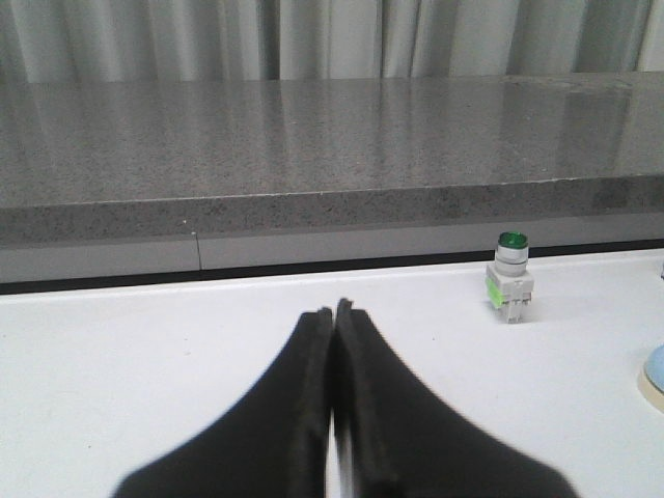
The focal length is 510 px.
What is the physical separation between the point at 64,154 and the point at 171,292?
0.240m

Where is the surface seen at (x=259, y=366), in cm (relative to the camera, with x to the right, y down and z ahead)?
(-6.0, 11.5, 41.6)

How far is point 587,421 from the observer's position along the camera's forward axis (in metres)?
0.365

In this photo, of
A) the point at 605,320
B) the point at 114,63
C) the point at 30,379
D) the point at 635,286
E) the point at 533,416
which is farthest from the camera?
the point at 114,63

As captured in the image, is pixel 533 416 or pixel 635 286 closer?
pixel 533 416

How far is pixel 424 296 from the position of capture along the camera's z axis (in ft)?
1.664

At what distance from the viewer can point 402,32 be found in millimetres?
1078

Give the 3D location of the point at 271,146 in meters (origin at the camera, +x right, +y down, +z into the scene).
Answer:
(-0.078, -0.100, 0.642)

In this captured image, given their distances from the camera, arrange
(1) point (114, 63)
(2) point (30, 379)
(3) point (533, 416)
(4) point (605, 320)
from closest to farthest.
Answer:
(3) point (533, 416)
(2) point (30, 379)
(4) point (605, 320)
(1) point (114, 63)

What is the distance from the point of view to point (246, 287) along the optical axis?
1.709 ft

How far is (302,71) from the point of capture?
1.113 metres

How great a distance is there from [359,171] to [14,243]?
34.6 cm

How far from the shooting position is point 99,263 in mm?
516

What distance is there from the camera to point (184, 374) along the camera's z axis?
16.04 inches

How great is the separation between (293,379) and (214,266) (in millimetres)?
466

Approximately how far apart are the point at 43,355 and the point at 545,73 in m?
1.196

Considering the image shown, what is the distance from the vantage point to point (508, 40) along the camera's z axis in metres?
1.146

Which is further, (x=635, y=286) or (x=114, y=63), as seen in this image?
(x=114, y=63)

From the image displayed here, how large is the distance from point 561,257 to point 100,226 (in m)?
0.491

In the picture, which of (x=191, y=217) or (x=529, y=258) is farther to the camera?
(x=529, y=258)

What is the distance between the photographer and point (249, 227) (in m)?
0.508

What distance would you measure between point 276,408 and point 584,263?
568mm

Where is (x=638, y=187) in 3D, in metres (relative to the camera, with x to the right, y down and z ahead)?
(0.327, -0.041, 0.549)
